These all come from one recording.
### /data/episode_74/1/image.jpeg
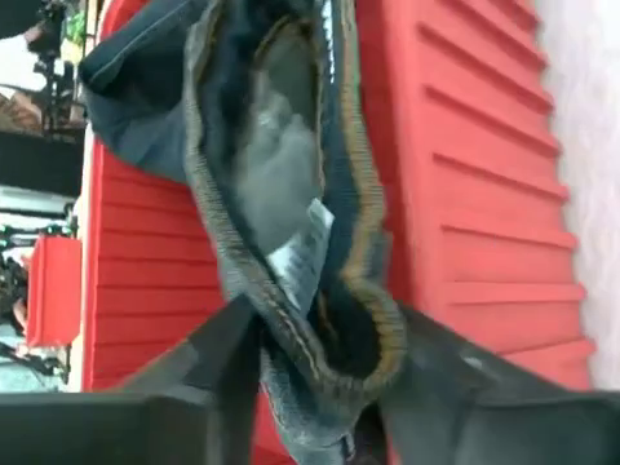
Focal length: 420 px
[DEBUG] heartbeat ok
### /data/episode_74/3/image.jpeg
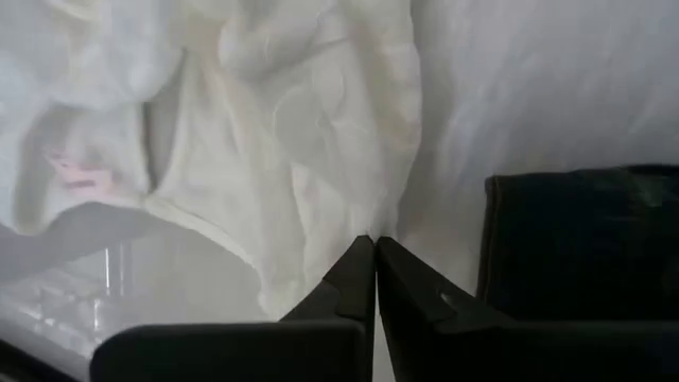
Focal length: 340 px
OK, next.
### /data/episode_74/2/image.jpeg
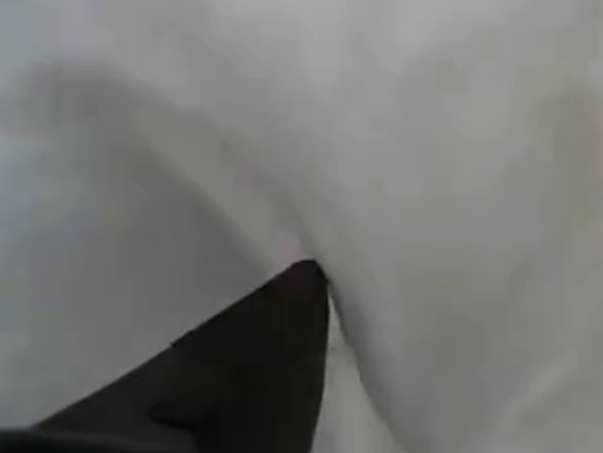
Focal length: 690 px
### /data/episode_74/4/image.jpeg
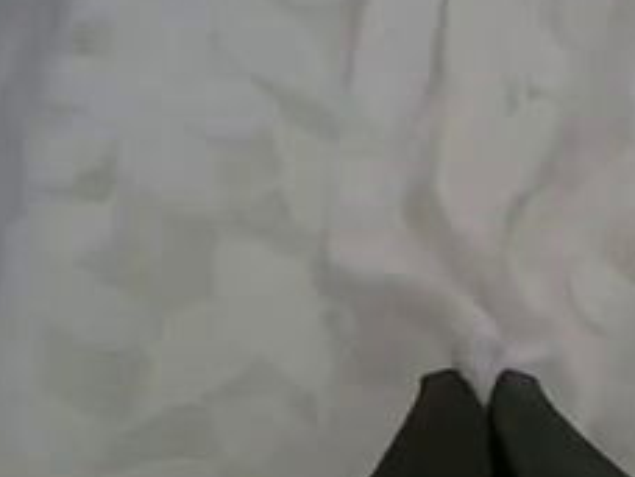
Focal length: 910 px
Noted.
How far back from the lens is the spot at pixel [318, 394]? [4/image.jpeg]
Roughly 13.9cm.
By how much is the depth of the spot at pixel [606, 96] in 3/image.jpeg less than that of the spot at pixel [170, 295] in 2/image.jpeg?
4.5cm.
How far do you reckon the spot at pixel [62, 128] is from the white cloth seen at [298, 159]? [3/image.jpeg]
Roughly 13.6cm.
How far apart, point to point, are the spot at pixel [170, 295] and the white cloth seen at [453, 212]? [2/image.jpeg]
Roughly 6.6cm.
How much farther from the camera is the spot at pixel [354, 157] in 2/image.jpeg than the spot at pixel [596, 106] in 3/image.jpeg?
4.2cm.
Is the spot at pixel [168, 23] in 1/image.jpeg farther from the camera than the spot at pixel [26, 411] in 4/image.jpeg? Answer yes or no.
Yes.
